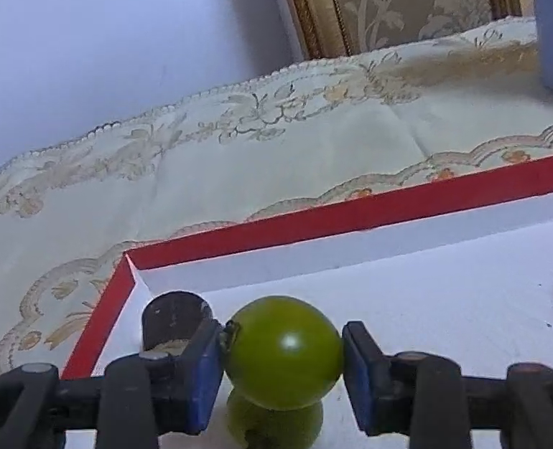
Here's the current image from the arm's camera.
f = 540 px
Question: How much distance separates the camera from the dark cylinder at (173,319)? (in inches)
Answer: 8.8 in.

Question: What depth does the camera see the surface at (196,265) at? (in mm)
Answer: 282 mm.

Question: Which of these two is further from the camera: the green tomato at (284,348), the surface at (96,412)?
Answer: The green tomato at (284,348).

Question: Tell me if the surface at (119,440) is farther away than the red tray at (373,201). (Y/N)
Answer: N.

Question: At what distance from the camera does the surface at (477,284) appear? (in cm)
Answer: 22.9 cm.

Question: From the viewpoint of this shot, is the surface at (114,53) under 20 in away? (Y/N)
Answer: N.

